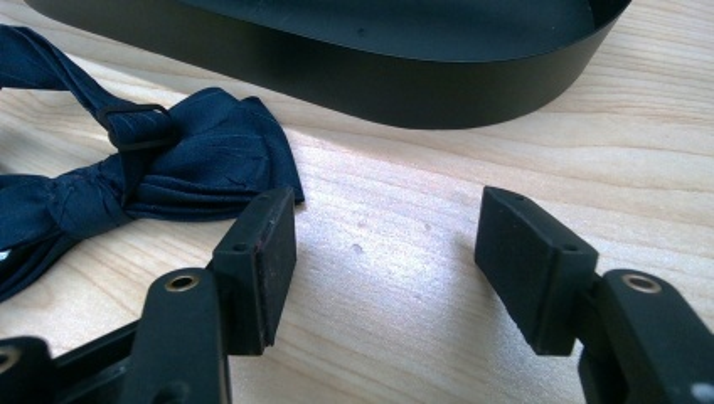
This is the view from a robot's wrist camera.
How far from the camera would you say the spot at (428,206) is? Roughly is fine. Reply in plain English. Roughly 5 in from the viewpoint.
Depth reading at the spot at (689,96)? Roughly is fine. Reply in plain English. The spot at (689,96) sits about 6 in away.
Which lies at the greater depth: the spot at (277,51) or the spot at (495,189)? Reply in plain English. The spot at (277,51).
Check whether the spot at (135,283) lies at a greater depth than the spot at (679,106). no
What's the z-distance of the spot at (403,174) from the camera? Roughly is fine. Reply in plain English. I'd estimate 5 in.
